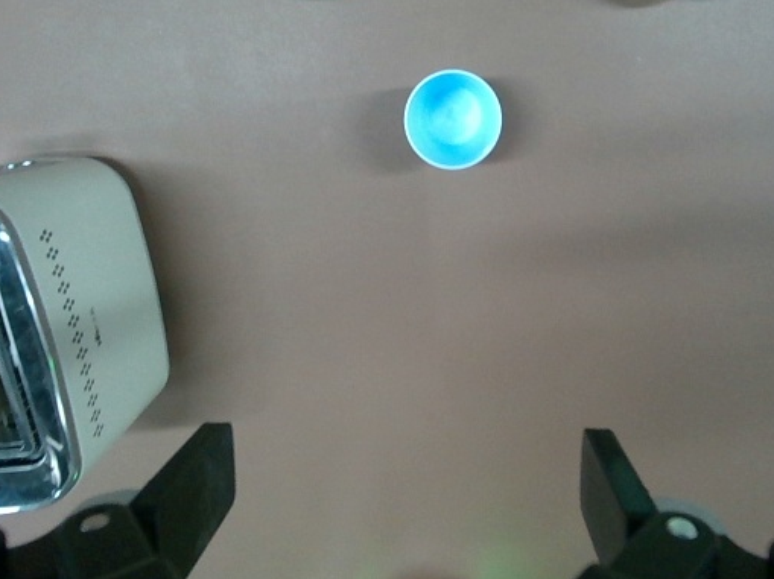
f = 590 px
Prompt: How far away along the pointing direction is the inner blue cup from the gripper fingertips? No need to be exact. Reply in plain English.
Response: 377 mm forward.

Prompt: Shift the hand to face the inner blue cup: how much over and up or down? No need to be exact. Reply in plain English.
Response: Go 15 mm right and 141 mm up.

